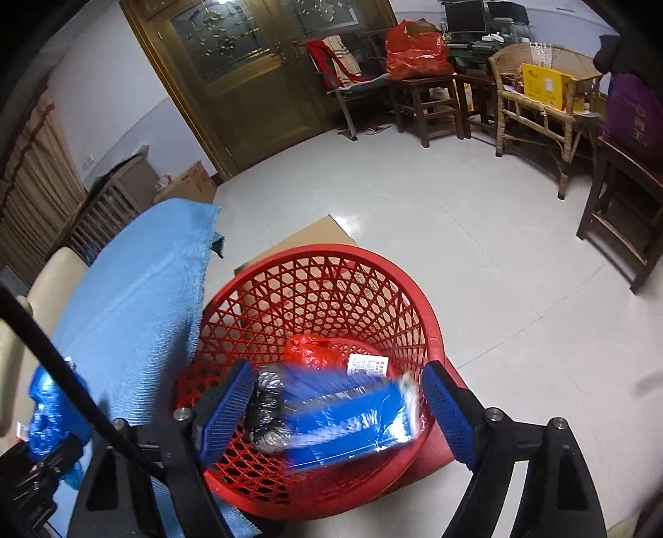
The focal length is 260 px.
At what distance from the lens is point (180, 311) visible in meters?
0.207

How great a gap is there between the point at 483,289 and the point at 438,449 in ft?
2.216

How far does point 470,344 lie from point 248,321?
2.095ft

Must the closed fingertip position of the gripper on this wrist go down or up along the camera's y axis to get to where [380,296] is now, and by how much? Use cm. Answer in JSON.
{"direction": "up", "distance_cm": 3.2}

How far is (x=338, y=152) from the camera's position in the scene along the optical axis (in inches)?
69.23

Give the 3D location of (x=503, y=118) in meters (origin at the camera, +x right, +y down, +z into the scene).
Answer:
(0.936, -0.960, 0.938)

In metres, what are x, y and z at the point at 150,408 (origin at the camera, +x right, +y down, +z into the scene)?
(-0.152, 0.096, 0.152)

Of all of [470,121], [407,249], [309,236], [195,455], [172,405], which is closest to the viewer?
[195,455]

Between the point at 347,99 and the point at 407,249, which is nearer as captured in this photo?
the point at 407,249

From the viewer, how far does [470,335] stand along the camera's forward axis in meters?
0.678

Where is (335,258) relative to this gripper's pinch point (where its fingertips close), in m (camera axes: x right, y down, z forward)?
(-0.001, -0.069, 0.120)

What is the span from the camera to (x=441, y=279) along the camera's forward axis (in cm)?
82.9

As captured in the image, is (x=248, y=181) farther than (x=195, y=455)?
Yes

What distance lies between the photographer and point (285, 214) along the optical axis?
1425 mm

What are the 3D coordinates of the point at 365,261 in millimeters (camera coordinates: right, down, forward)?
(27, -27, 225)

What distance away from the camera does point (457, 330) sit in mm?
705

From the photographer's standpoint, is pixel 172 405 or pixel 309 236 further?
pixel 309 236

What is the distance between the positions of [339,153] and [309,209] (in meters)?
0.710

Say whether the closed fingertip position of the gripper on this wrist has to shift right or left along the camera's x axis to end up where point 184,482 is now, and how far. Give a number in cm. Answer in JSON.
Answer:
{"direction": "left", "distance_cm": 3.8}

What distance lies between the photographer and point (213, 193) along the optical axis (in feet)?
6.989

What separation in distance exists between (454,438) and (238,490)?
16.8 cm

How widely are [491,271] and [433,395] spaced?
84.8 centimetres

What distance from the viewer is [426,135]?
1358mm

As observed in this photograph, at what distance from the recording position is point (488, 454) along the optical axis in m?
0.051

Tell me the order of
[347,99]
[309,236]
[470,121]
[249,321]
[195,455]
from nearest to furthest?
[195,455], [249,321], [309,236], [470,121], [347,99]

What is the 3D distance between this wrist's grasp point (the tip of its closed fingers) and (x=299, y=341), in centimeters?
18.1

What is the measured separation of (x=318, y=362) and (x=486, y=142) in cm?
179.4
